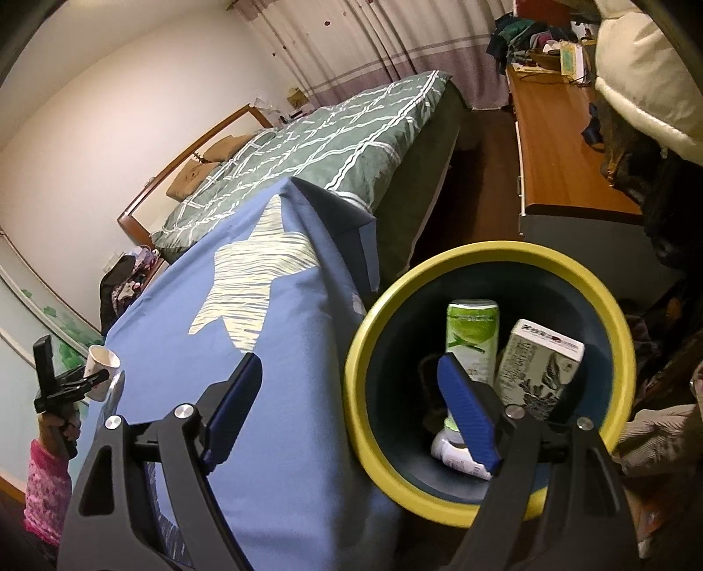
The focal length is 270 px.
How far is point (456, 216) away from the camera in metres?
1.382

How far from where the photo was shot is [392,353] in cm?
25.4

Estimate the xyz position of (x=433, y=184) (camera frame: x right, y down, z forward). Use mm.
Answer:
(374, -456, 1096)

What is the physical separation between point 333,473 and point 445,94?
185.8 centimetres

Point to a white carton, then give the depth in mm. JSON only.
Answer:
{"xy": [541, 365], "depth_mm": 188}

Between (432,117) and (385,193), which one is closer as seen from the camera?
(385,193)

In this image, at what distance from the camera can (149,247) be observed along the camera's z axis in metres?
1.874

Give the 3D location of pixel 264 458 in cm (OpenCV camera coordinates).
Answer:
(-5.7, 11.5, 14.8)

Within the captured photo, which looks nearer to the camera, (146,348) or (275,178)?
(146,348)

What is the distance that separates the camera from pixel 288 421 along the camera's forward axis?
16.1 centimetres

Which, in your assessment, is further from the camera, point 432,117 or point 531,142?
point 432,117

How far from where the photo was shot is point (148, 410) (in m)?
0.245

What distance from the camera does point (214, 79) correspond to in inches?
80.70

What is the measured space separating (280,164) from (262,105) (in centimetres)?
211.5

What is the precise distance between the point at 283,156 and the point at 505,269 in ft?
4.879

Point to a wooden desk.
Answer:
(563,145)

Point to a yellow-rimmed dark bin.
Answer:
(615, 343)

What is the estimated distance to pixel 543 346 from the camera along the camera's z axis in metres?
0.184

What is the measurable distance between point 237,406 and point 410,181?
1013mm

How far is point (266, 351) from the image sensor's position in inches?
8.34

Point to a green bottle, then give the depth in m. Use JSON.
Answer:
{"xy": [472, 338], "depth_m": 0.225}
